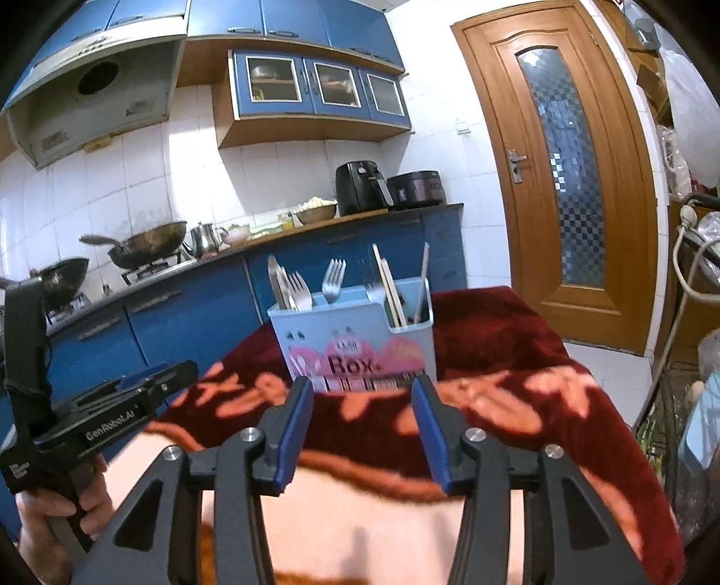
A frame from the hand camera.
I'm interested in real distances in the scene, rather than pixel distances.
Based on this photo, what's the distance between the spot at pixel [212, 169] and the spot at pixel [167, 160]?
Around 233 mm, point to point.
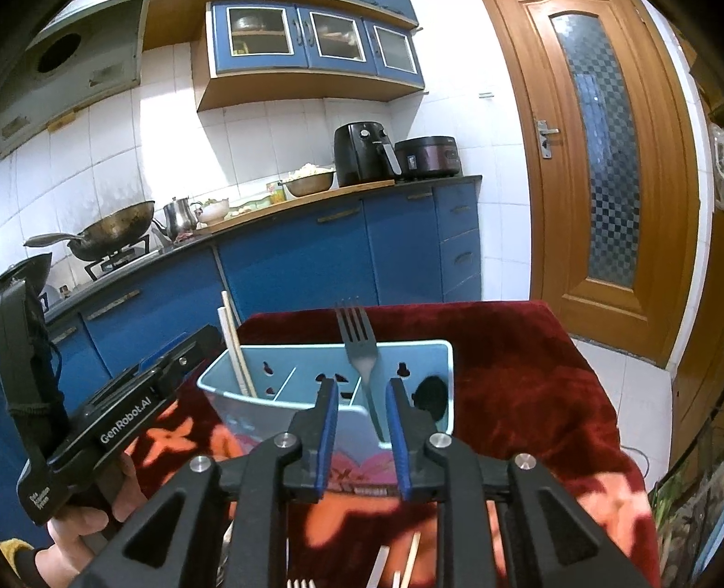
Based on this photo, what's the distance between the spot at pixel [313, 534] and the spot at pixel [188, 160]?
Around 1219 mm, point to point.
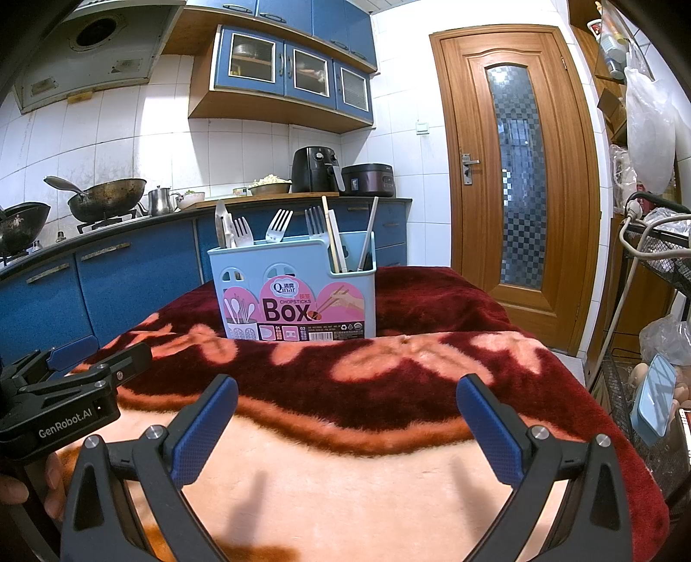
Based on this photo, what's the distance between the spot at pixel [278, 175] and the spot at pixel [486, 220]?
Around 1190 mm, point to point.
